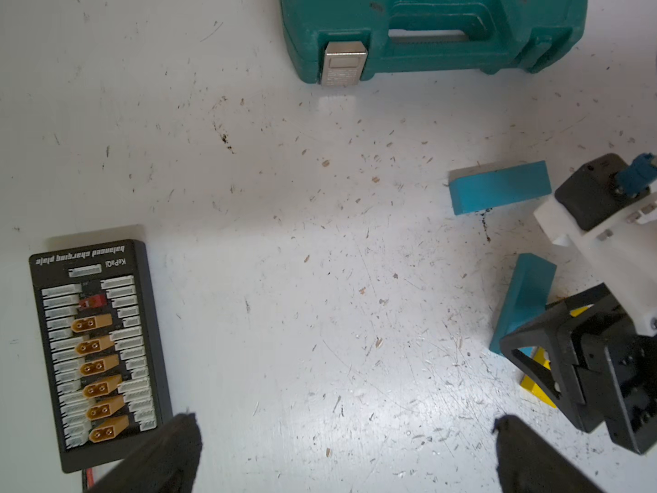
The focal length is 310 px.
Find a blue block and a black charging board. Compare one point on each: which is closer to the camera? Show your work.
Blue block: pixel (504, 186), depth ≈ 27.4 cm
Black charging board: pixel (91, 284), depth ≈ 21.9 cm
Depths: 21.9 < 27.4
Answer: black charging board
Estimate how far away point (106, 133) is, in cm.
23.8
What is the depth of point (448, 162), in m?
0.281
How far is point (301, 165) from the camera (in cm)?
26.1
